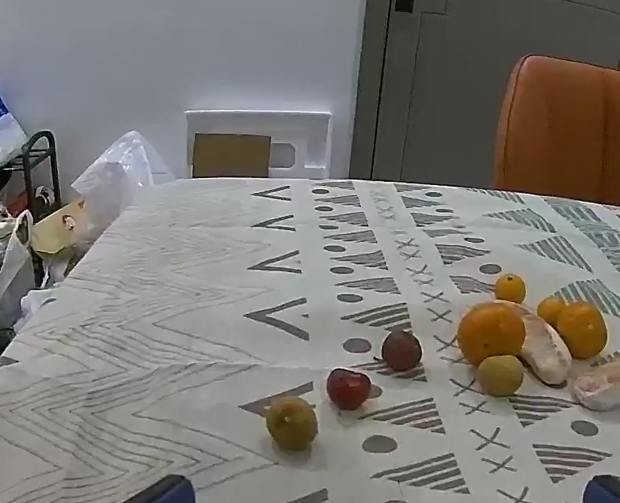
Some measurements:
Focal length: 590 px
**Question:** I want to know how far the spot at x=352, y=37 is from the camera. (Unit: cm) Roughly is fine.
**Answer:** Roughly 174cm.

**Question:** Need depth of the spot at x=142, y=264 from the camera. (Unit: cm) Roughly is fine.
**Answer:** 47cm.

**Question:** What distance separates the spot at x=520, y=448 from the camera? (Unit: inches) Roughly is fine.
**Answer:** About 12in.

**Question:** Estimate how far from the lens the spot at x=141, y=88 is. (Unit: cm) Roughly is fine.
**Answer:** About 181cm from the camera.

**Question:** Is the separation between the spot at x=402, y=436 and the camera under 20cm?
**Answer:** nope

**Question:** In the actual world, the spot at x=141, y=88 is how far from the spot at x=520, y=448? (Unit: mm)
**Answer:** My estimate is 1771mm.

